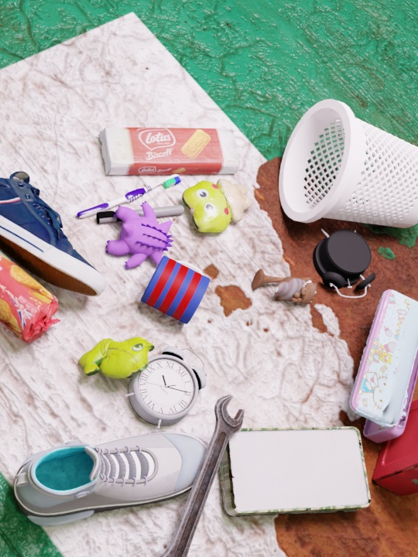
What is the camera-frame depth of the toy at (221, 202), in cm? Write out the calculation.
Opposite edges: (182, 200), (251, 200)
Real size across the line of sight ≈ 11.0 cm
Size in the image = 251 - 182 = 69 px
Focal length ≈ 710 px
Distance = focal length · real size / size in the image = 710 · 11.0 / 69 = 113.2 cm
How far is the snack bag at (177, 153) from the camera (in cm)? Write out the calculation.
Opposite edges: (100, 152), (238, 152)
Real size across the line of sight ≈ 22.3 cm
Size in the image = 238 - 100 = 138 px
Distance = focal length · real size / size in the image = 710 · 22.3 / 138 = 114.7 cm
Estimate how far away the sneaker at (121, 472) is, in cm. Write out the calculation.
Opposite edges: (15, 495), (205, 450)
Real size across the line of sight ≈ 23.7 cm
Size in the image = √((205 - 15)² + (495 - 450)²) = 195 px
Distance = focal length · real size / size in the image = 710 · 23.7 / 195 = 86.3 cm
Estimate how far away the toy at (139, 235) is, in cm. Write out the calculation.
Opposite edges: (127, 207), (127, 269)
Real size across the line of sight ≈ 9.3 cm
Size in the image = 269 - 207 = 62 px
Distance = focal length · real size / size in the image = 710 · 9.3 / 62 = 106.5 cm
